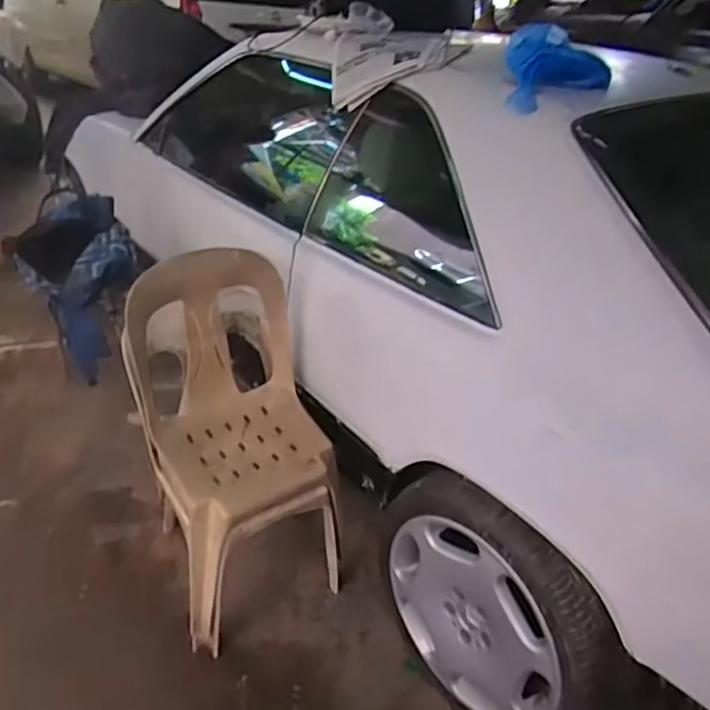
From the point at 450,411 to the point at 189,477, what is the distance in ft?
2.009

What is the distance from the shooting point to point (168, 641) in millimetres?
1590

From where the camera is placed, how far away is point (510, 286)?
1.172 metres

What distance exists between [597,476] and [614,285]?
34.3 centimetres

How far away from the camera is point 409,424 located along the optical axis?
1.400 m

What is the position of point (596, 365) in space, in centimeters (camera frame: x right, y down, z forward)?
(42.9, 1.9, 109.1)

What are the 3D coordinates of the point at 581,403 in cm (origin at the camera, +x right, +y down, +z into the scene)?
(40.9, 8.8, 110.8)

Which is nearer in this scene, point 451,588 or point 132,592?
point 451,588

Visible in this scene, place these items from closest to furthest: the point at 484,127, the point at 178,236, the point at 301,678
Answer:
the point at 484,127, the point at 301,678, the point at 178,236

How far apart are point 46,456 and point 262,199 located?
4.248 ft

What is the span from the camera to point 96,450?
216.7 centimetres

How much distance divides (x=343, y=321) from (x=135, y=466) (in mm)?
1077

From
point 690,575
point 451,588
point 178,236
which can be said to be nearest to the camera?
point 690,575

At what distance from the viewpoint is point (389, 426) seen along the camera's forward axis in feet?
4.760

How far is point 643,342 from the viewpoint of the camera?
1.038m

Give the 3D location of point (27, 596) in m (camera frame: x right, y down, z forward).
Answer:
(-0.901, 0.663, 1.687)

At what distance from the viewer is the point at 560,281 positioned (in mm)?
1132

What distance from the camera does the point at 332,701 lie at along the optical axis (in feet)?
4.937

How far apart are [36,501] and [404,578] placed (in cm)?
120.6

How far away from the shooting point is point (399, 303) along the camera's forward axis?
4.428 feet

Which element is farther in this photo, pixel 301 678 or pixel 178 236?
pixel 178 236

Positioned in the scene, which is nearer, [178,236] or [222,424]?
[222,424]

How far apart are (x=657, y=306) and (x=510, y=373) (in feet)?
0.921
